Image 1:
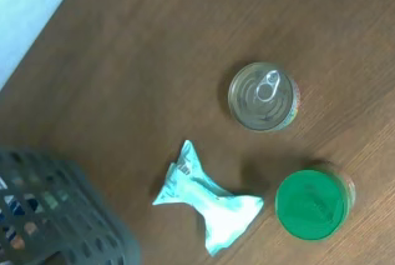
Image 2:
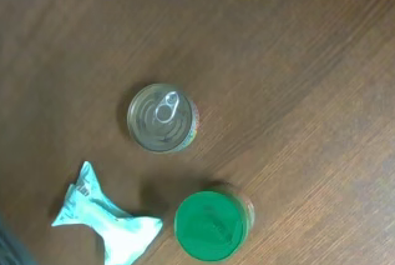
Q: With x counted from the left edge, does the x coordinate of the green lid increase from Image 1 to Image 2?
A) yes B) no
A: B) no
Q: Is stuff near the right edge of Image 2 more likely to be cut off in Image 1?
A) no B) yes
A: B) yes
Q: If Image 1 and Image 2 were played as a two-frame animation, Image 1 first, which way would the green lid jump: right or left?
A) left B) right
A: A) left
